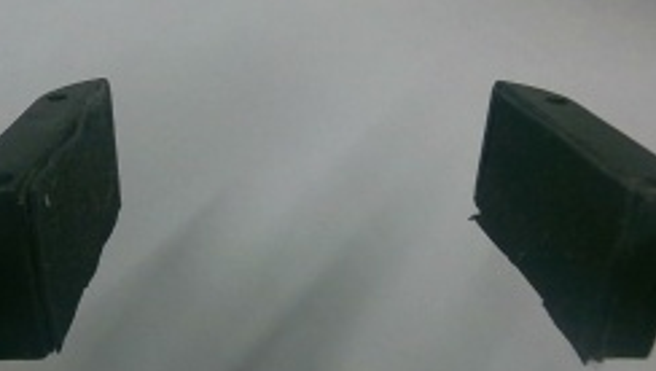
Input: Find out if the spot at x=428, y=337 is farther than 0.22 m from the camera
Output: no
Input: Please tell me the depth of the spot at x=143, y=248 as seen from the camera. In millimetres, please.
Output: I'd estimate 123 mm.
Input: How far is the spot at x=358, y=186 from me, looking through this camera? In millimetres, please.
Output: 143 mm from the camera.
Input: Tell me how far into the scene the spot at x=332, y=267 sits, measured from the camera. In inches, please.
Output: Roughly 5.2 in from the viewpoint.
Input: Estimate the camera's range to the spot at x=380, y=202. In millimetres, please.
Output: Maybe 143 mm.
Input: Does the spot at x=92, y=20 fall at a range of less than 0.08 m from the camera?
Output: no
